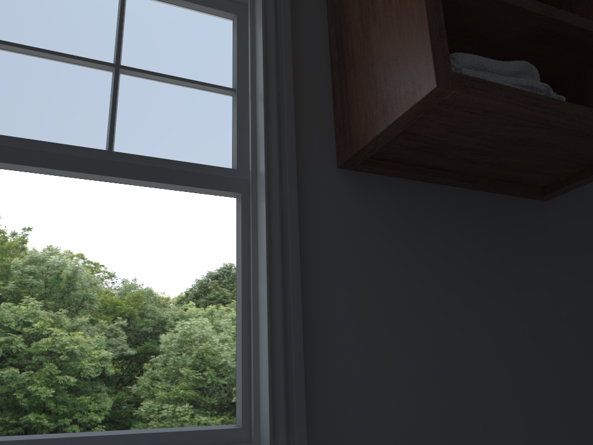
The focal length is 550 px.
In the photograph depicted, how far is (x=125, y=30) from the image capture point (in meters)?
3.05

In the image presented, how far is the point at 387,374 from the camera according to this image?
1.12 meters

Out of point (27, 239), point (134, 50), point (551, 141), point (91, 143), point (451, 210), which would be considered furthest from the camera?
point (27, 239)

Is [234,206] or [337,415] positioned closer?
[337,415]

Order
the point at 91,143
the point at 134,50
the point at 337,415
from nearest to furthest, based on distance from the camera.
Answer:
the point at 337,415
the point at 91,143
the point at 134,50

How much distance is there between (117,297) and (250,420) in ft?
42.4

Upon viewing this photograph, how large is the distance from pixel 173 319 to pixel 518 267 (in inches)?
497

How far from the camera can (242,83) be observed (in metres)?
1.27

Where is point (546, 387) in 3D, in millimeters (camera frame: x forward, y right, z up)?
(1283, 586, -388)

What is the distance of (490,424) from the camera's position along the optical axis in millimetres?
1186

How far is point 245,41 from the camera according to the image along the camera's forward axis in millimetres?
1318

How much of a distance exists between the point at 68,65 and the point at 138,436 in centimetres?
246

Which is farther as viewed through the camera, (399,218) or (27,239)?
(27,239)

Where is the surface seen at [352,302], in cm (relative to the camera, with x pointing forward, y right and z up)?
(114, 12, -17)

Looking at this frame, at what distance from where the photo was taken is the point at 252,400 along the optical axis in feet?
3.35

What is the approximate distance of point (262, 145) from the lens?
3.76 feet

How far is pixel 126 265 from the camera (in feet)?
44.4

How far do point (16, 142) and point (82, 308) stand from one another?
12753mm

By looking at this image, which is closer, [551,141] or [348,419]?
[348,419]

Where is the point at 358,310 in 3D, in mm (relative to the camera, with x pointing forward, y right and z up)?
(1137, 128, -183)

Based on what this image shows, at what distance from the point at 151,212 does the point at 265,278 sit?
1371cm

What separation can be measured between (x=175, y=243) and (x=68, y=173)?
13348 mm

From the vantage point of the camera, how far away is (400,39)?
1.04 metres
